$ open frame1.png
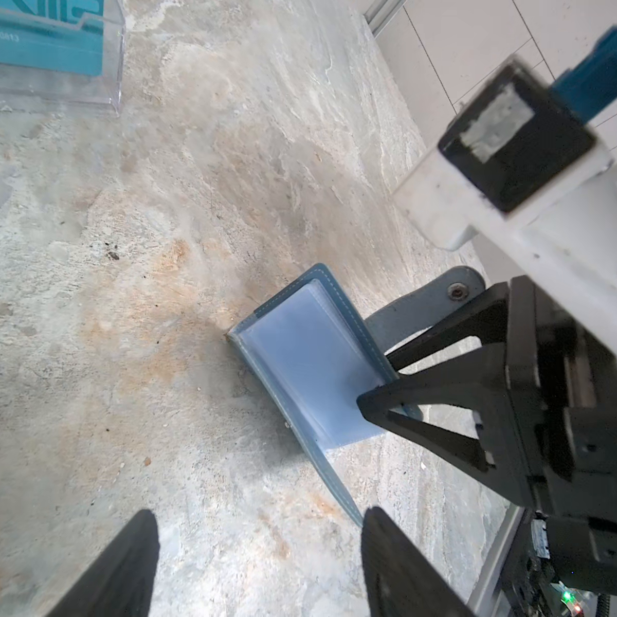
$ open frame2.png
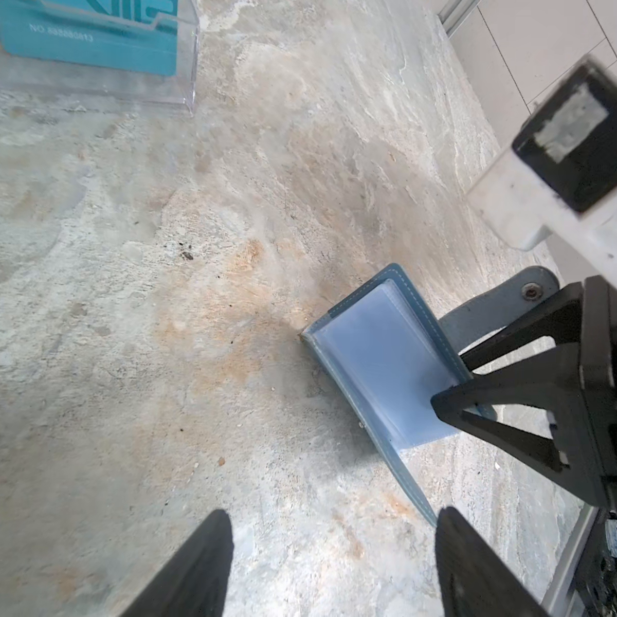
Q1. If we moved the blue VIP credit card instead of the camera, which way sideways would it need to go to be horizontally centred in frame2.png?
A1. right

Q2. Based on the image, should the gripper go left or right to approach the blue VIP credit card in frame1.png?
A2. left

